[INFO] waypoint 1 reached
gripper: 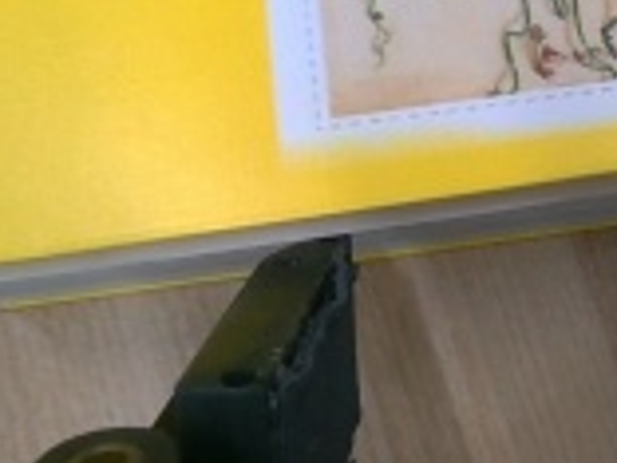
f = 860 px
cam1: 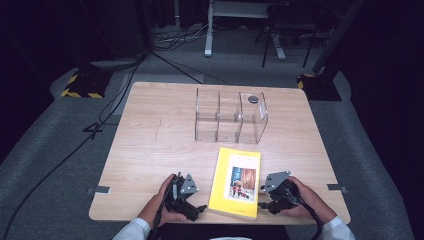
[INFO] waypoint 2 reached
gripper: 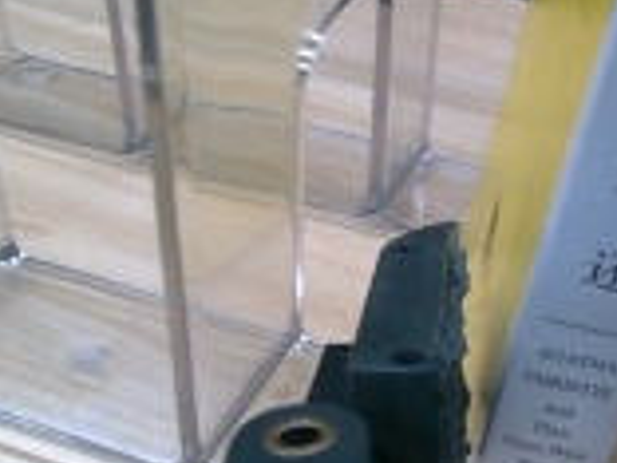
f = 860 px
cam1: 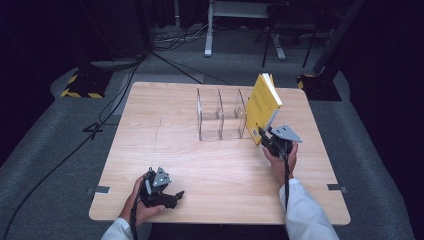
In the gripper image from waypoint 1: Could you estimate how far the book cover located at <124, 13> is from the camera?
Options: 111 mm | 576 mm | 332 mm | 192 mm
111 mm
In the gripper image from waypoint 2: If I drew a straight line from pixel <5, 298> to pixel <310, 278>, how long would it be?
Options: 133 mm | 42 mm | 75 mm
75 mm
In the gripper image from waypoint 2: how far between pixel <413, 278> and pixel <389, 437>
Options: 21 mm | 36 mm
21 mm
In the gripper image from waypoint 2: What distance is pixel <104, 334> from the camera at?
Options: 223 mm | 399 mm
223 mm
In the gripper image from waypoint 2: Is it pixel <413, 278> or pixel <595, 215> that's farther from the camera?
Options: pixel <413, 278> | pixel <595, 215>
pixel <413, 278>
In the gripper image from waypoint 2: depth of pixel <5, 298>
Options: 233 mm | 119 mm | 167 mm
233 mm
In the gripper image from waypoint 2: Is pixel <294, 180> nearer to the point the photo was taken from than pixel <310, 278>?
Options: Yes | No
Yes
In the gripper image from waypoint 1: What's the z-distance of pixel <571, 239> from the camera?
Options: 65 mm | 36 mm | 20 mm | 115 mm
115 mm
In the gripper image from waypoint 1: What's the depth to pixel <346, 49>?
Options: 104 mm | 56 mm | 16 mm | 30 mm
104 mm
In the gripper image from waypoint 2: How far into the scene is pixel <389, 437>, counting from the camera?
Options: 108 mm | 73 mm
73 mm
